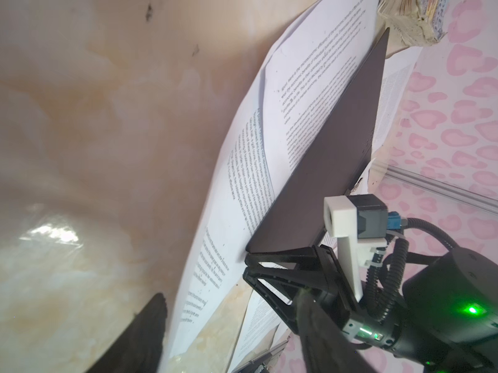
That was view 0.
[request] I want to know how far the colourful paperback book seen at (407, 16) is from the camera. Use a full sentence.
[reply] In this image, the depth of the colourful paperback book seen at (407, 16) is roughly 238 millimeters.
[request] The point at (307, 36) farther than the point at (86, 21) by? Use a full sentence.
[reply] The offset in depth of the point at (307, 36) relative to the point at (86, 21) is 100 millimeters.
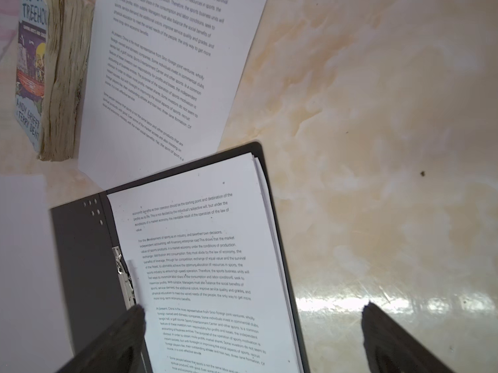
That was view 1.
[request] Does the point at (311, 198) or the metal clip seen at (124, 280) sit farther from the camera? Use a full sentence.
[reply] Checking the point at (311, 198) against the metal clip seen at (124, 280), the farther from the camera turns out to be the metal clip seen at (124, 280).
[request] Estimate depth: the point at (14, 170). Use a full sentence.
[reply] Along the camera's viewing axis, the point at (14, 170) is 436 millimeters out.
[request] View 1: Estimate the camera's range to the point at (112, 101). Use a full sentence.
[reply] Seen from the camera, the point at (112, 101) lies at a depth of 270 millimeters.
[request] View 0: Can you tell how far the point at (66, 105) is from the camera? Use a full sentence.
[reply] By my estimate, the point at (66, 105) is 75 millimeters from the camera.
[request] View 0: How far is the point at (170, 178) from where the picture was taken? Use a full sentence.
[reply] Seen from the camera, the point at (170, 178) lies at a depth of 124 millimeters.
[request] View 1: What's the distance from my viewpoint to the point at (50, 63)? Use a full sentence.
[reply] The camera is separated from the point at (50, 63) by 256 millimeters.
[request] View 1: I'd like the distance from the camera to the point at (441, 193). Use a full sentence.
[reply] In camera coordinates, the point at (441, 193) has a depth of 137 millimeters.
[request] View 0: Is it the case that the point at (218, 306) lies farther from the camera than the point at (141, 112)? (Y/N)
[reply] Y.
